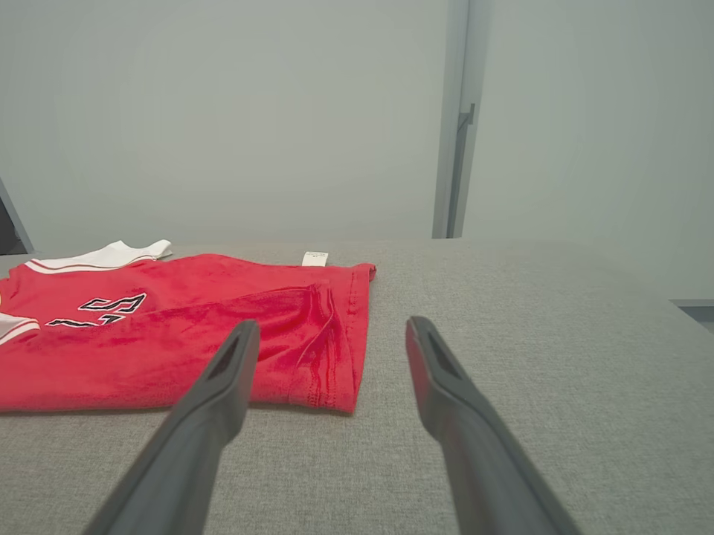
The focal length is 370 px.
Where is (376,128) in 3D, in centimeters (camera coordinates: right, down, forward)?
(3.5, -26.4, 72.9)

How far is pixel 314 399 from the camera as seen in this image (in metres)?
0.223

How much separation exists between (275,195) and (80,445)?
2.083 ft

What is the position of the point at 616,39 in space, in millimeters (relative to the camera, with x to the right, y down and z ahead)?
(441, -389, 671)

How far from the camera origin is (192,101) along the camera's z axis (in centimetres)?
69.9

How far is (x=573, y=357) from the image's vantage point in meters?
0.284

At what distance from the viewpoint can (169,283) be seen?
0.356 metres

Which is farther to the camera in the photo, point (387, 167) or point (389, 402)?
point (387, 167)

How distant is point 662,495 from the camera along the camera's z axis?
0.626 feet

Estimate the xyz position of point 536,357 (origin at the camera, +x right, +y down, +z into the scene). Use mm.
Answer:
(135, 68, 282)

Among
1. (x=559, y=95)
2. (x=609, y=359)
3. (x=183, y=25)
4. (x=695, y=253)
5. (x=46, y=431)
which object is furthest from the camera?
(x=695, y=253)

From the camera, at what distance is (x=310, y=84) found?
693 millimetres

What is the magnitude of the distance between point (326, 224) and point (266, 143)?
0.664ft

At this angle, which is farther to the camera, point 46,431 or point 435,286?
point 435,286

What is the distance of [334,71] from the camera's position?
26.99 inches

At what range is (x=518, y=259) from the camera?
0.442 meters

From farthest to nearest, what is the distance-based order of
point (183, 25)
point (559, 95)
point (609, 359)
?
1. point (559, 95)
2. point (183, 25)
3. point (609, 359)

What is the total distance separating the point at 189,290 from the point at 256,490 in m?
0.216

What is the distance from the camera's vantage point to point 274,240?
825mm

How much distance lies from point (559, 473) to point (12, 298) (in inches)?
19.44

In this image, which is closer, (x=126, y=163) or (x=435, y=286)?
(x=435, y=286)

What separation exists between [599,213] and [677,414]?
67.7 centimetres

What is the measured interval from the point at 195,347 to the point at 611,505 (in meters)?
0.266
